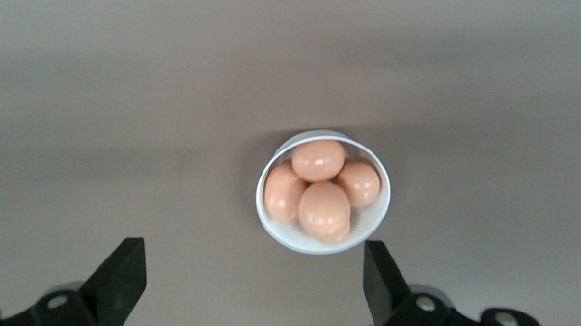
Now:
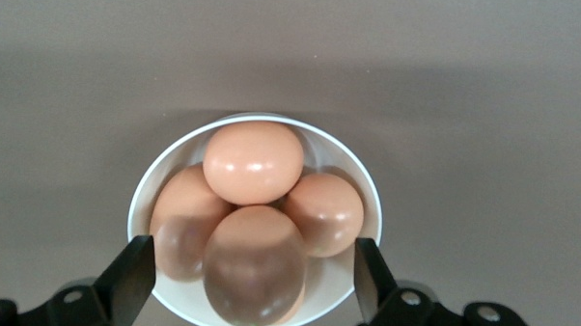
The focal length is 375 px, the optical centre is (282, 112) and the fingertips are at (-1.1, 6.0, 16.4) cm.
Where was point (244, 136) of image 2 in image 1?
[312, 147]
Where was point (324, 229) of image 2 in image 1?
[358, 192]
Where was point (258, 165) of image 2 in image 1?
[320, 161]
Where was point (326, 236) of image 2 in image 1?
[360, 196]
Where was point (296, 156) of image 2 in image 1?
[340, 155]
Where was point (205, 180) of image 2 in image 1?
[293, 170]
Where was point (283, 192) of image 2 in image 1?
[335, 173]
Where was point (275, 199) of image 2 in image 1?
[331, 177]
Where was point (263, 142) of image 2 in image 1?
[323, 149]
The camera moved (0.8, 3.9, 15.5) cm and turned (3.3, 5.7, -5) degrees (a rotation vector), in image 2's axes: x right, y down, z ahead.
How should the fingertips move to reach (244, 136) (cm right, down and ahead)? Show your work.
Match in image 1: (312, 147)
Lens distortion: small
Without the rotation = (312, 147) rotated by (-3.3, -5.7, 5) degrees = (271, 170)
Shift in y = 170 − 136 = 34 px
Pixels from centre = 170 − 112 = 58 px
Depth = (focal length × move down − pixels from centre × move ahead) / shift = (375 × 3.9 − 58 × 15.5) / 34 = (1462.5 − 899) / 34 = 563.5 / 34 = 16.6 cm
Right of the camera = (x − centre x) × depth / focal length = (244 − 282) × 16.6 / 375 = -1.7 cm
Down from the camera = (y − centre y) × depth / focal length = (136 − 112) × 16.6 / 375 = 1.1 cm
From the fingertips = (right, down, depth) − fingertips = (-1.7, 1.1, 16.6) − (-1.1, 6.0, 16.4) = (-0.6, -4.9, 0.2) cm
Between the fingers? no
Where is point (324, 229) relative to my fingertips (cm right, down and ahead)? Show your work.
Match in image 1: (358, 192)
Lens distortion: small, but the parallax is too slight for a reliable depth
Estimated depth ≈ 17.7 cm
Right of the camera = (x − centre x) × depth / focal length = (324 − 282) × 17.7 / 375 = 2.0 cm
Down from the camera = (y − centre y) × depth / focal length = (229 − 112) × 17.7 / 375 = 5.5 cm
From the fingertips = (right, down, depth) − fingertips = (2.0, 5.5, 17.7) − (-1.1, 6.0, 16.4) = (3.1, -0.5, 1.3) cm
Between the fingers? maybe
